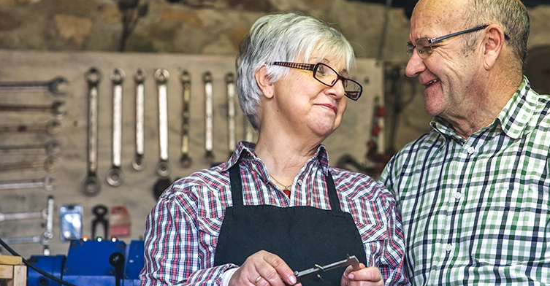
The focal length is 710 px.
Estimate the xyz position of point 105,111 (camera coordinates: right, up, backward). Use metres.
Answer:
(-1.01, 0.18, -4.25)

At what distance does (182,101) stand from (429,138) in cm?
234

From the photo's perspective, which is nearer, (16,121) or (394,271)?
(394,271)

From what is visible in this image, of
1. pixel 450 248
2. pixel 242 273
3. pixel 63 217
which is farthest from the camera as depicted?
pixel 63 217

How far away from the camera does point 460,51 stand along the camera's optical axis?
79.0 inches

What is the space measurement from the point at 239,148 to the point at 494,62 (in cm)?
77

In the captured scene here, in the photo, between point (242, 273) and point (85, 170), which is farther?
point (85, 170)

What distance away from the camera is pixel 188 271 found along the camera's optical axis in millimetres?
1788

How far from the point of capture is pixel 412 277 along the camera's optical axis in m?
2.01

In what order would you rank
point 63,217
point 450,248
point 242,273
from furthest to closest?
1. point 63,217
2. point 450,248
3. point 242,273

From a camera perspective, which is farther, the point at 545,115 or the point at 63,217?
the point at 63,217

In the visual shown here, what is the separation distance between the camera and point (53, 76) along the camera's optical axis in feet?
13.9

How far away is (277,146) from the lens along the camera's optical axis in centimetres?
205

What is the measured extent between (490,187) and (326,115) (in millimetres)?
494

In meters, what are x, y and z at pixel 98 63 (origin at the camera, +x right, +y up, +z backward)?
(-1.05, 0.47, -4.27)

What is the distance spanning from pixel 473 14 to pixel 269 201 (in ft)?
2.60

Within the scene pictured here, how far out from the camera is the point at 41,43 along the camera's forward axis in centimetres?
439

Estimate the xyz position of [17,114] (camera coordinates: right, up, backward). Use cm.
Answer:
(-150, 17, -420)

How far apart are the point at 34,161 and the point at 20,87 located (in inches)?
17.3

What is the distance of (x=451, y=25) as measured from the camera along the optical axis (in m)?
2.02

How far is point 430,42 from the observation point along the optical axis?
6.67 feet

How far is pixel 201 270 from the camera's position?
69.4 inches

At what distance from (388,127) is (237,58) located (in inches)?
106
